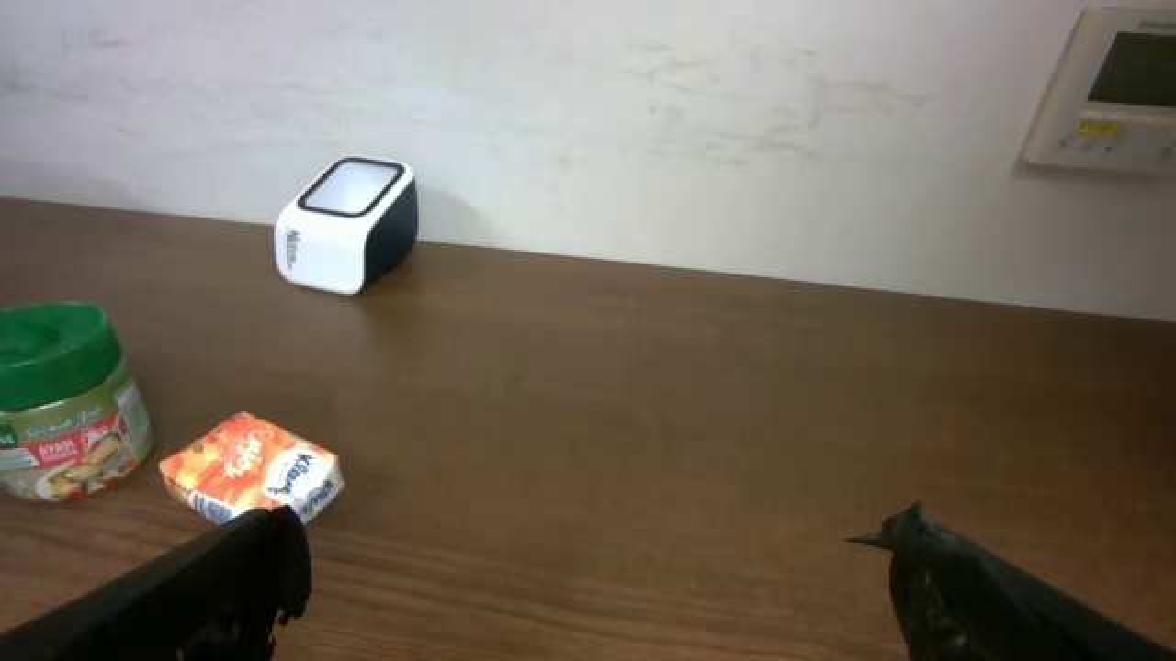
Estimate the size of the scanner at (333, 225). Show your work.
Physical span ≈ 12.7 cm
Endpoints: (274, 225), (418, 225)
Span in the image = 418 - 274 = 144 px
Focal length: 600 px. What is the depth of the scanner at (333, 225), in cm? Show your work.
Depth = focal length · physical span / span in the image = 600 · 12.7 / 144 = 52.9 cm
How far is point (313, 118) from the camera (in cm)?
59.0
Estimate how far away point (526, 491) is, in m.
0.334
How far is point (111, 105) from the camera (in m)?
0.607
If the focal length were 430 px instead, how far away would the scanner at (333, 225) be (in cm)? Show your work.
Depth = focal length · physical span / span in the image = 430 · 12.7 / 144 = 37.9 cm
